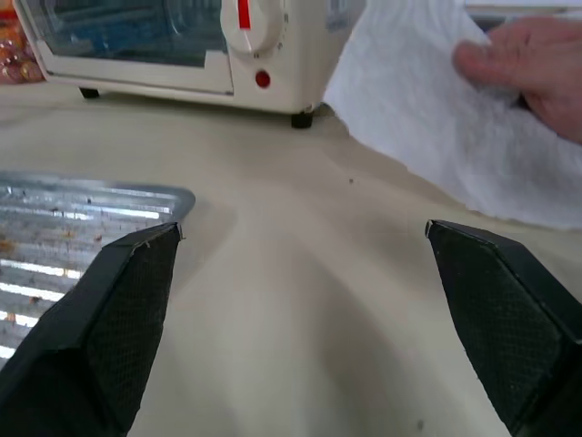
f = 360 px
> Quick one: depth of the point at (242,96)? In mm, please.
Approx. 273 mm
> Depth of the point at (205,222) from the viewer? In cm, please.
Approx. 19 cm
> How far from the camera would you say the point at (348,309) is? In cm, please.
Approx. 13 cm
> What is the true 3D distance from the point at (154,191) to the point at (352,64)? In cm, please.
Approx. 13 cm
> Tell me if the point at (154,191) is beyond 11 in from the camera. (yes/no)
No
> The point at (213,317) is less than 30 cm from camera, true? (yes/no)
Yes
